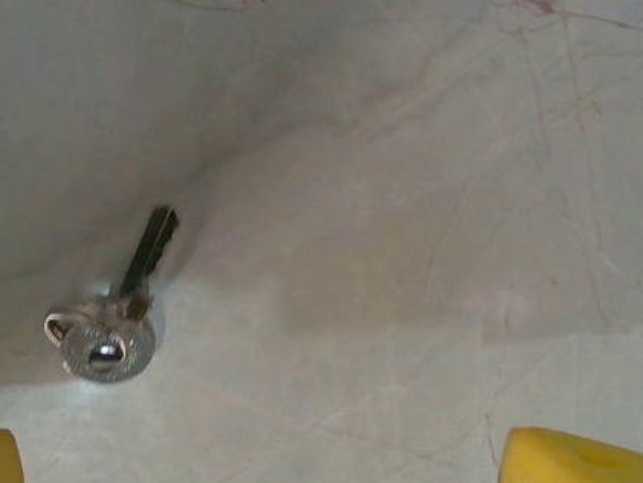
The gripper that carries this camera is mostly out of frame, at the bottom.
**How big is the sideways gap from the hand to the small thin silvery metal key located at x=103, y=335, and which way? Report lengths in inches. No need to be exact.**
left: 1 inch

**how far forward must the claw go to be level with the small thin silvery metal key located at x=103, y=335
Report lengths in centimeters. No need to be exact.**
2 centimeters

